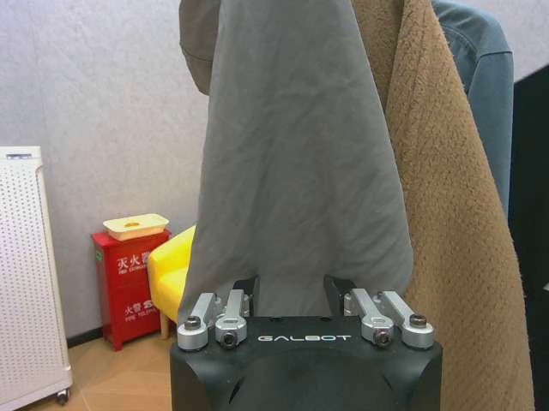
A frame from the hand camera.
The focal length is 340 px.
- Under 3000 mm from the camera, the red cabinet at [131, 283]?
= Yes
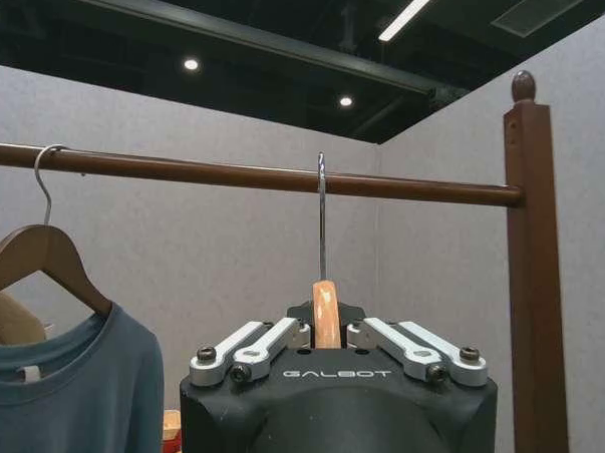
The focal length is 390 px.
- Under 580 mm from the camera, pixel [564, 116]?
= No
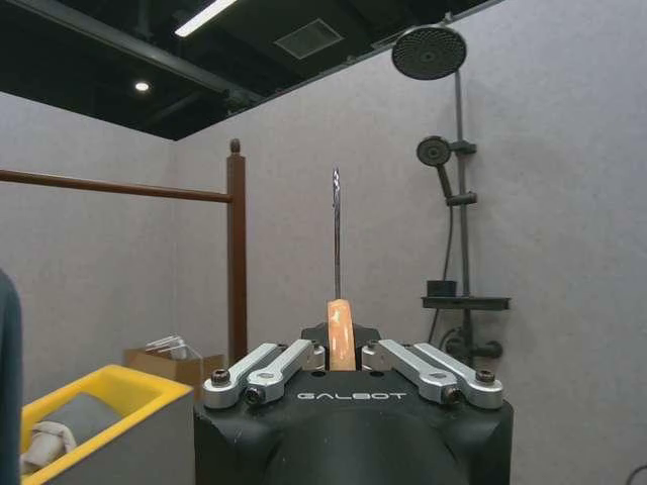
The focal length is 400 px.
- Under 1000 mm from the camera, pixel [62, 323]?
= No
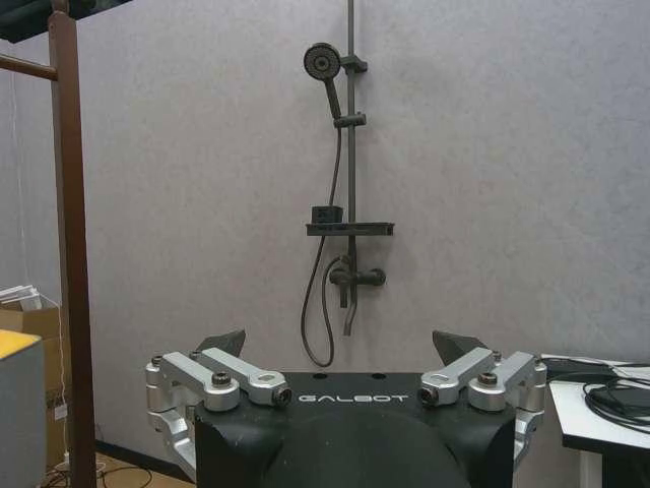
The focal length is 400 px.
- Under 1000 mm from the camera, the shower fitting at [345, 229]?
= No
